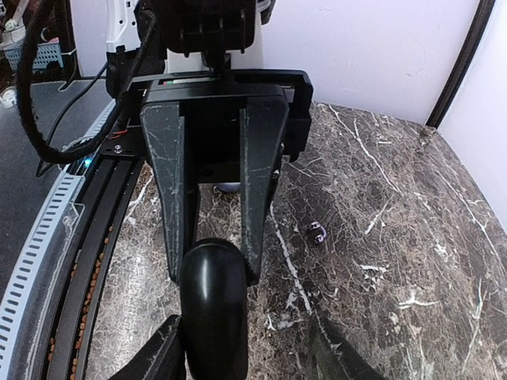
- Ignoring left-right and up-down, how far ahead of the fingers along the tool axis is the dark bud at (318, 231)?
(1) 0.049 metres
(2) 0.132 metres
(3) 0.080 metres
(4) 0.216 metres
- 4
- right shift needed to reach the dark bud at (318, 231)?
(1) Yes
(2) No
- 1
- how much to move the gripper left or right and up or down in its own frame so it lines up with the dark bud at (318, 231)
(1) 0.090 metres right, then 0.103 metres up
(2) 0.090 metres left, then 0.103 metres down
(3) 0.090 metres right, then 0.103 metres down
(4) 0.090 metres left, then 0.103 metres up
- 3
